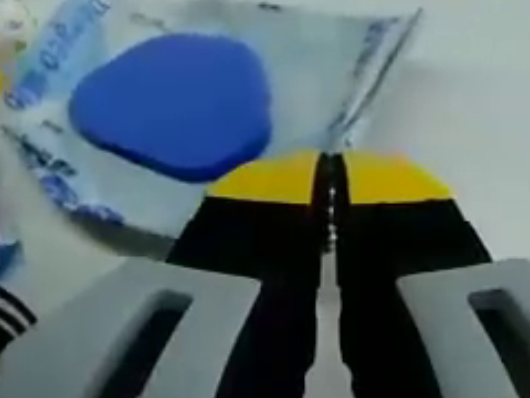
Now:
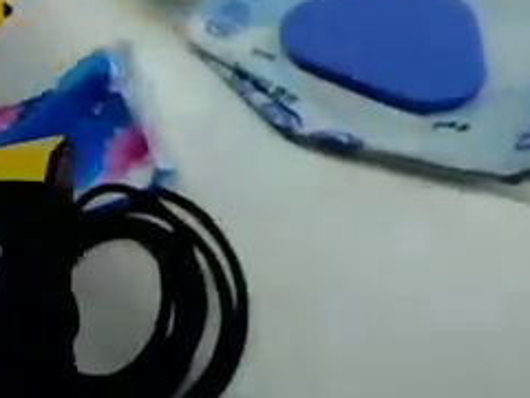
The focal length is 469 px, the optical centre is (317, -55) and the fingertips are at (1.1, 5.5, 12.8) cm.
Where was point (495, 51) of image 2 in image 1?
[281, 99]
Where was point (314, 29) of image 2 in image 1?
[98, 100]
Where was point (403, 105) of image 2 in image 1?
[173, 172]
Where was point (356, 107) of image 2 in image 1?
[132, 177]
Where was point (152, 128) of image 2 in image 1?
out of view
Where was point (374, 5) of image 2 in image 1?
[159, 66]
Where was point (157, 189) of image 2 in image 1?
out of view
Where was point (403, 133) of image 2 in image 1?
[174, 202]
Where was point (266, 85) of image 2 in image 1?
[46, 158]
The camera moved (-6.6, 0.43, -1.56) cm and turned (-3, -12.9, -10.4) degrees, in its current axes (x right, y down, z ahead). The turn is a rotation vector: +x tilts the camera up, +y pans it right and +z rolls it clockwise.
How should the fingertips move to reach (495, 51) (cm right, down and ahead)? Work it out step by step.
In image 1: (281, 99)
Lens distortion: too large to triangulate
Estimated depth: about 20.1 cm
Right of the camera: about 8.2 cm
Down from the camera: about 4.9 cm
Offset = (right, down, depth) - fingertips = (8.2, 4.9, 20.1) - (1.1, 5.5, 12.8) = (7.1, -0.6, 7.3) cm
Is that point where the fingertips would close? no
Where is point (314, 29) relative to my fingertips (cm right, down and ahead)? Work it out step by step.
In image 1: (98, 100)
Lens distortion: too large to triangulate
Estimated depth: about 24.1 cm
Right of the camera = (x - centre x) * depth / focal length = (314 - 317) * 24.1 / 469 = -0.2 cm
Down from the camera = (y - centre y) * depth / focal length = (29 - (-55)) * 24.1 / 469 = 4.3 cm
Offset = (right, down, depth) - fingertips = (-0.2, 4.3, 24.1) - (1.1, 5.5, 12.8) = (-1.3, -1.2, 11.3) cm
Is that point where the fingertips would close? no
